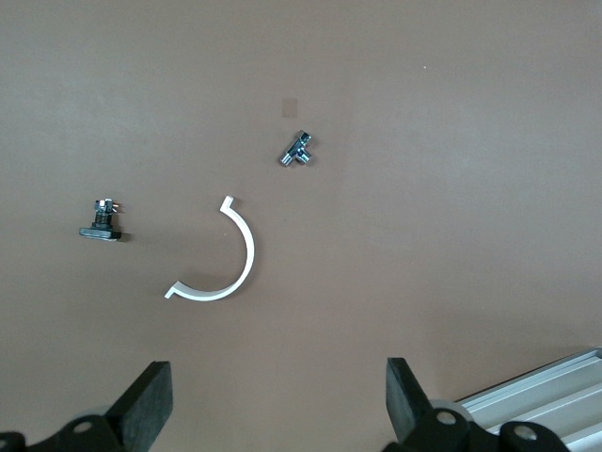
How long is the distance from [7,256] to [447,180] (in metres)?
0.734

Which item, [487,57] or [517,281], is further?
[517,281]

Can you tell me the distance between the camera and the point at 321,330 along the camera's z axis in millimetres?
612

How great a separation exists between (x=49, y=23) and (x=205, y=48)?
24.2 centimetres

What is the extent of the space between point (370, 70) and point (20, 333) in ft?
2.387

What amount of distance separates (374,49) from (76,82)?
1.532ft

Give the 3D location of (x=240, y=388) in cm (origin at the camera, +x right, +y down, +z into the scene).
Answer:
(-11.0, 27.3, 62.7)

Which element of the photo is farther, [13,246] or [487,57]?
[13,246]

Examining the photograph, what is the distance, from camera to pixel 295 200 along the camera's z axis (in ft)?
1.920

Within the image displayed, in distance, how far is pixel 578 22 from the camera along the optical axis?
1.781ft

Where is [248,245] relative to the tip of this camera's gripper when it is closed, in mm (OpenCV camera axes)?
(-77, -38, 418)

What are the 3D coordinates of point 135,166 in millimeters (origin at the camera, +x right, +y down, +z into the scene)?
(-269, -102, 582)

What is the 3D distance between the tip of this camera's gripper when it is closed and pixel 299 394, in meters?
0.512

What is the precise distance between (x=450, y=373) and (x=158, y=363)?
23.36 inches

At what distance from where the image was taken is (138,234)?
1.955 feet

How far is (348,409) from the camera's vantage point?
0.629m

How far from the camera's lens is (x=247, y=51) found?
21.91 inches

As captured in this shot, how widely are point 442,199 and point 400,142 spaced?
113mm

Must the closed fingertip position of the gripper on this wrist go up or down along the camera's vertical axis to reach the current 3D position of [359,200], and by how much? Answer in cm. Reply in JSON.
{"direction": "up", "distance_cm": 11.0}

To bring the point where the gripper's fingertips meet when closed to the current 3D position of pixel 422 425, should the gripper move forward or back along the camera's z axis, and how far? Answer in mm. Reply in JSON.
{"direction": "back", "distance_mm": 61}

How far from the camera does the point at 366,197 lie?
1.913 ft

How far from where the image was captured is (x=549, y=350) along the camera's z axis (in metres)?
0.608

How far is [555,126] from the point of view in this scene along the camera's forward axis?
56.3 cm

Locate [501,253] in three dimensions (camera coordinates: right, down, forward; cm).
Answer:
(32.2, 3.9, 59.0)
